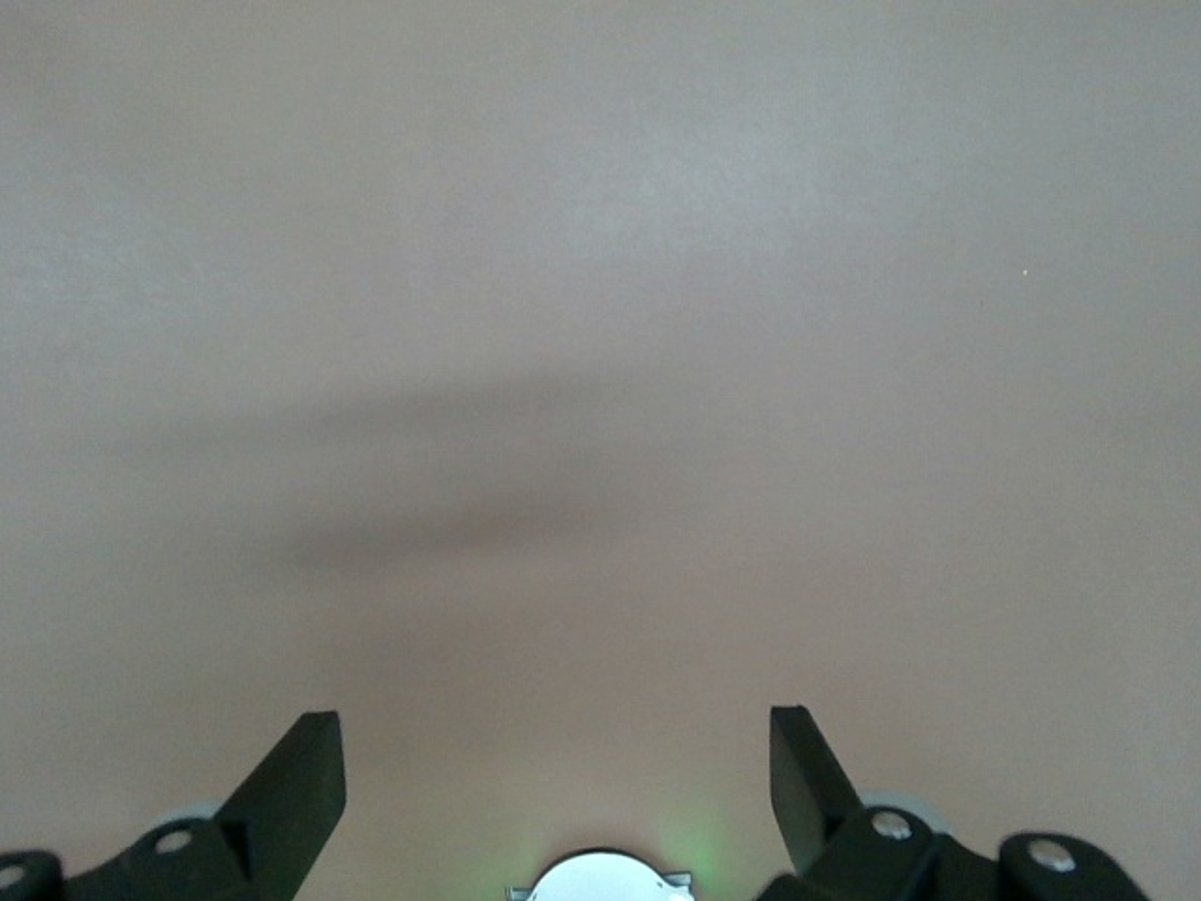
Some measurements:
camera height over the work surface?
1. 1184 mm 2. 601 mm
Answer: 2
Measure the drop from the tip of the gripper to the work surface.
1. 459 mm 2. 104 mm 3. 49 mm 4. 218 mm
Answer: 1
